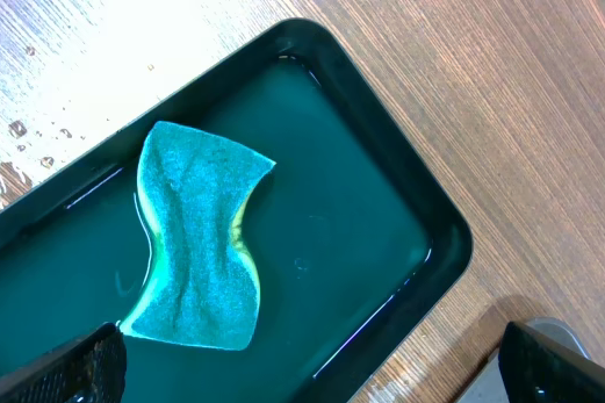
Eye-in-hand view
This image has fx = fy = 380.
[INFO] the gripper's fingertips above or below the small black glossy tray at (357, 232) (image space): below
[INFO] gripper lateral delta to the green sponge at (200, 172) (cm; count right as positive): -5.8
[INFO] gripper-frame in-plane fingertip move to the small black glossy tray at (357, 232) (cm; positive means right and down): [+3.1, +5.5]
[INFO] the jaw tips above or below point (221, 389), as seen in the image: above
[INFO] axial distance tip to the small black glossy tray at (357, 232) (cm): 15.4
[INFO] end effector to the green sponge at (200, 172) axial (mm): 113
